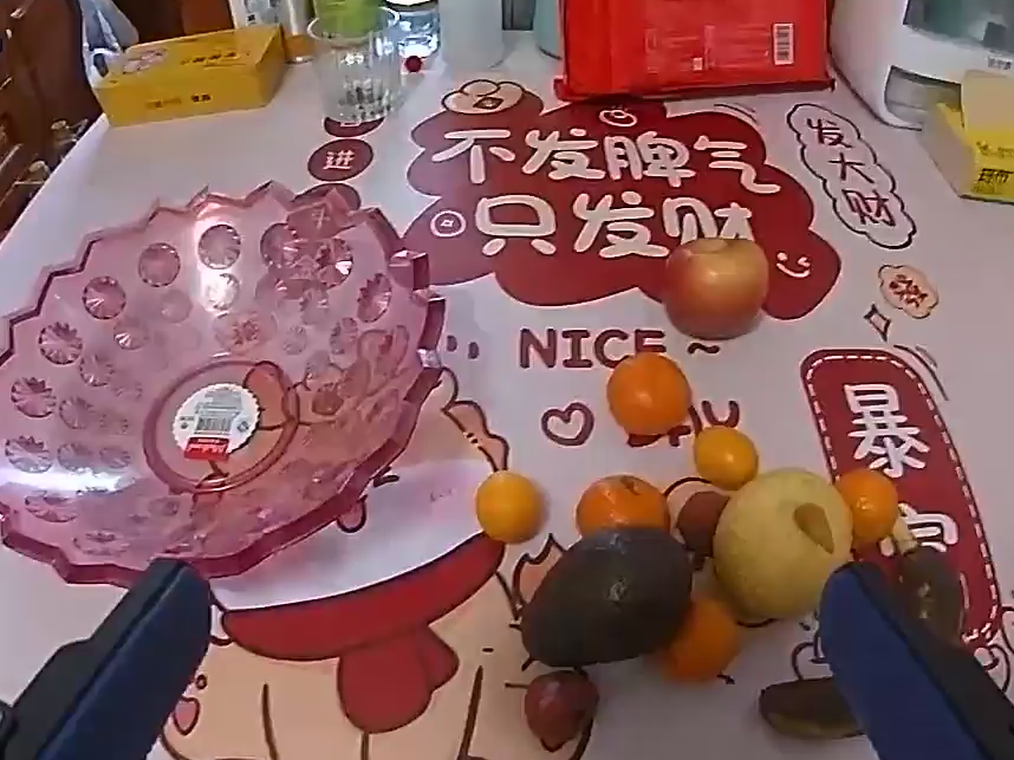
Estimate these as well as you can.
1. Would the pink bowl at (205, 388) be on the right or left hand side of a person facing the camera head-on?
Right.
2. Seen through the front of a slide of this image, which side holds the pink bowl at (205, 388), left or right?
Left.
